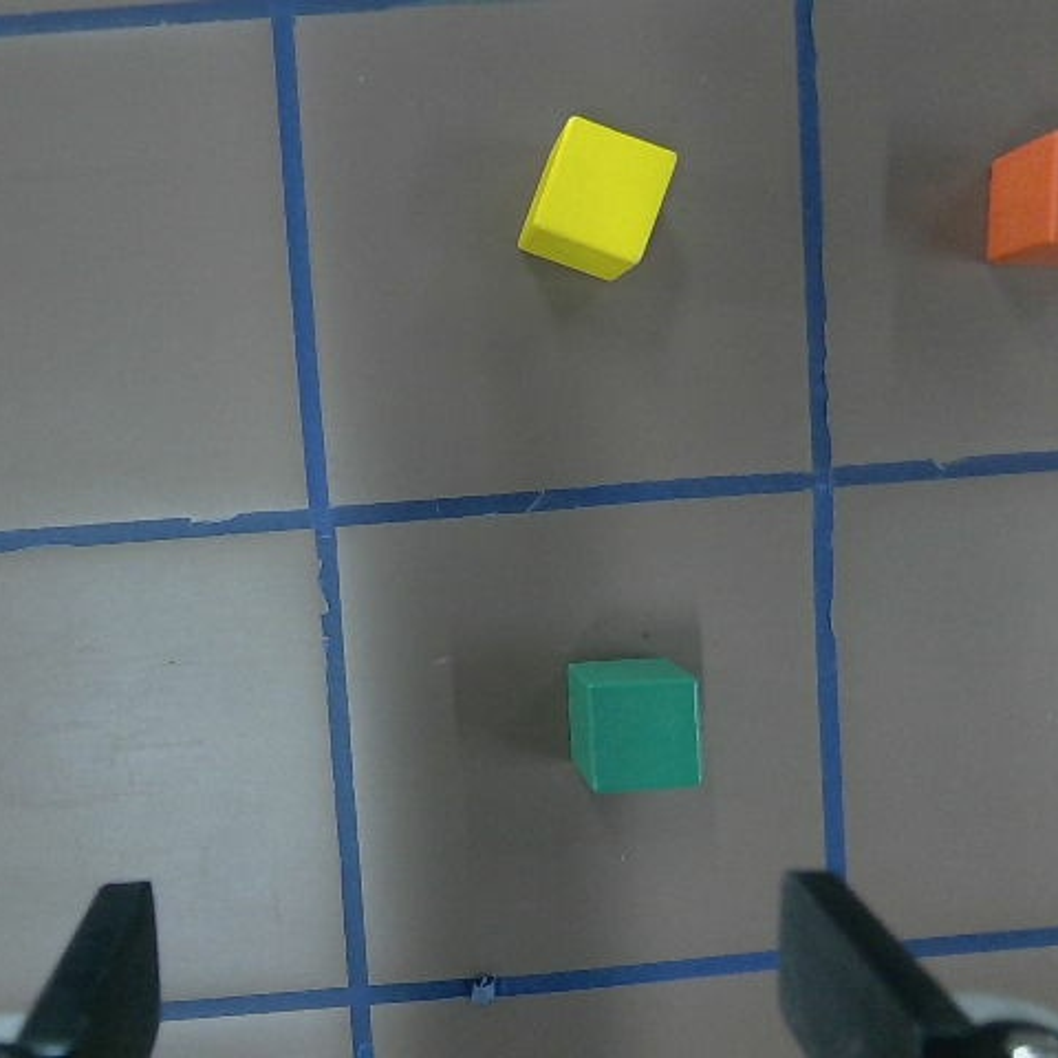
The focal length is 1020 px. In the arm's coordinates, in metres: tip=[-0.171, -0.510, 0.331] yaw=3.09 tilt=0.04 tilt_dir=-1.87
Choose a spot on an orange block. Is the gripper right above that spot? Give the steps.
Orange block: pixel (1041, 199)
Going straight down, the gripper lands at: (399, 608)
Offset right in the image ≈ 0.282 m
Offset up in the image ≈ 0.182 m
Image right, in the arm's axes = (cos(yaw), sin(yaw)) = (cos(3.09), sin(3.09)) = (-0.999, 0.052)
Image up, in the arm's axes = (-sin(yaw), cos(yaw)) = (-0.052, -0.999)
Move = offset right × image right + offset up × image up = 0.282 × (-0.999, 0.052) + 0.182 × (-0.052, -0.999) = (-0.291, -0.167) m
Goal = tip + move = (-0.171, -0.510) + (-0.291, -0.167) = (-0.462, -0.677) m
Length of the move = √((-0.291)² + (-0.167)²) = 0.336 m
Lined up (within 0.02 m)? 0.336 ≥ 0.02, so no
